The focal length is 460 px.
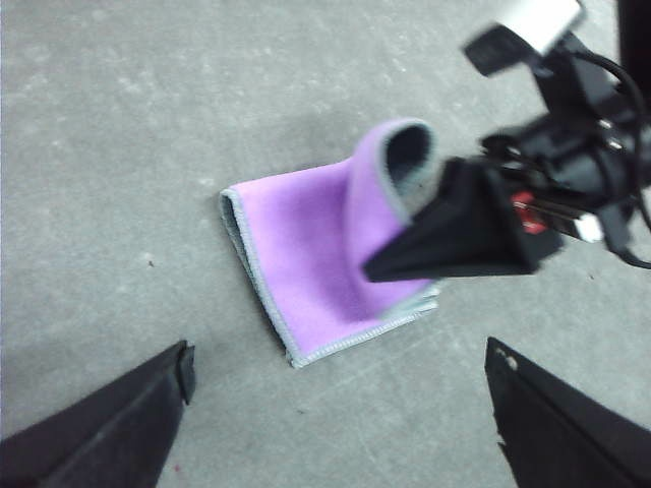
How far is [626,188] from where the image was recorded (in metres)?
0.223

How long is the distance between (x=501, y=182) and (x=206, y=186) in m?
0.187

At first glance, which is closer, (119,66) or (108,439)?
(108,439)

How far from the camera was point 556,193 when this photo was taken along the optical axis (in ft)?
0.762

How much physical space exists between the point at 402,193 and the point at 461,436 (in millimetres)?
177

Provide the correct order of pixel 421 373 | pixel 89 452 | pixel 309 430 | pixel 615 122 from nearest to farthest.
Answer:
1. pixel 89 452
2. pixel 615 122
3. pixel 309 430
4. pixel 421 373

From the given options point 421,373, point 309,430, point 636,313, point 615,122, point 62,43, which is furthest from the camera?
point 636,313

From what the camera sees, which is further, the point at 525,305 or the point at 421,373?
the point at 525,305

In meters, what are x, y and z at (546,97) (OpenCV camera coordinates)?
(0.111, -0.078, 0.248)

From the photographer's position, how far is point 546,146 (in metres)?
0.232

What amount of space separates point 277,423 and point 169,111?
0.224m

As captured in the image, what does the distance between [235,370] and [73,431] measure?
18.2cm

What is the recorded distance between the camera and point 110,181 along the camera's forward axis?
289 mm

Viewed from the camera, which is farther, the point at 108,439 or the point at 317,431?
the point at 317,431

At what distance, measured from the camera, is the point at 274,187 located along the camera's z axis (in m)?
0.307

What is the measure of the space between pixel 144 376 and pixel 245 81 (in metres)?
0.309

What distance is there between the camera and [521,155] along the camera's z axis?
24.1cm

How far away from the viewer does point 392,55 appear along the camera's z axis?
0.451 m

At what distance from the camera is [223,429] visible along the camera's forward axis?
24.3cm

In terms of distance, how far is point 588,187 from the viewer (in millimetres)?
226

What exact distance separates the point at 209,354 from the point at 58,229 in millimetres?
111

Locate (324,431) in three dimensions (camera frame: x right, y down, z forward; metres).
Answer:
(-0.008, 0.106, 0.260)

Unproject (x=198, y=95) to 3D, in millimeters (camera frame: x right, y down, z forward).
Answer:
(-104, -110, 345)
